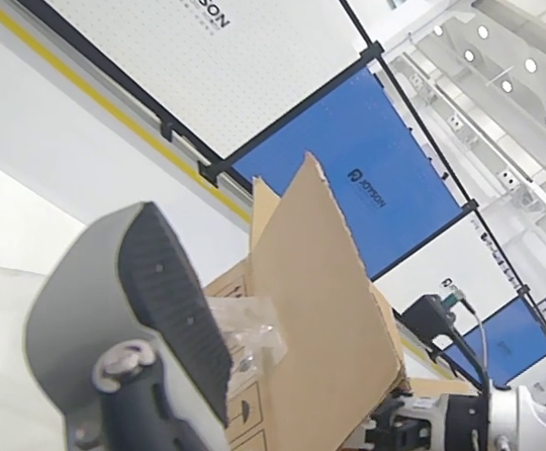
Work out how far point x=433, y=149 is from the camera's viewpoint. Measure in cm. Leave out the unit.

303

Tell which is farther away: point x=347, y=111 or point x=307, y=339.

point x=347, y=111

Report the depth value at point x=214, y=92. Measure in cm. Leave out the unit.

255

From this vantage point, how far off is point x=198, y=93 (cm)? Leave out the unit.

254

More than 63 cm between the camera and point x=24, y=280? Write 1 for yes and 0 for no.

0

